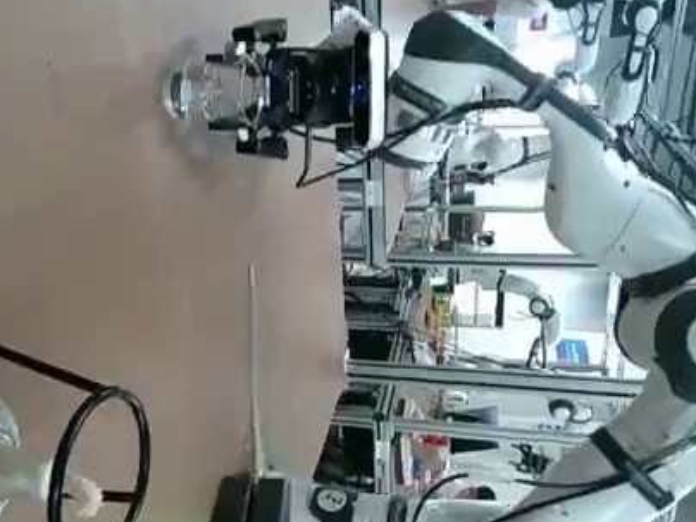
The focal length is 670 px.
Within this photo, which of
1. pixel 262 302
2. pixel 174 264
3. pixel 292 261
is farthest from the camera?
pixel 292 261

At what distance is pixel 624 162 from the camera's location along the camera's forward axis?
769 mm

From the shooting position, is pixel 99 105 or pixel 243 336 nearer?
pixel 99 105

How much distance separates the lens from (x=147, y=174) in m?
0.579

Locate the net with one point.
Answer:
[252, 364]

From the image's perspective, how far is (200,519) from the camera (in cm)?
71.5

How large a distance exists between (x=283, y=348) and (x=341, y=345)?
18.45 inches

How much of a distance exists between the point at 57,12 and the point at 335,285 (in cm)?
99.0

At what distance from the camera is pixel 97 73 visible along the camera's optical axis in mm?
495

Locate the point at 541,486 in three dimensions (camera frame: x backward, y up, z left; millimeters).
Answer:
(-786, -264, -225)

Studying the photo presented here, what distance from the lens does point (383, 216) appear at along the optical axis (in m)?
2.169

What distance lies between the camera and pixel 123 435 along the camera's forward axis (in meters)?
0.544

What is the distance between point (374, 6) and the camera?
6.209 feet

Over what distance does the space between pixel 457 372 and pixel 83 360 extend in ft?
4.185

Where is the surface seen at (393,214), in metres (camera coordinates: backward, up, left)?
(-2.364, 0.160, -0.155)

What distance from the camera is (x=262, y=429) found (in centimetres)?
93.0

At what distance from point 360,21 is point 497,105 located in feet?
0.593

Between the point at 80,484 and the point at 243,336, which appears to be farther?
the point at 243,336
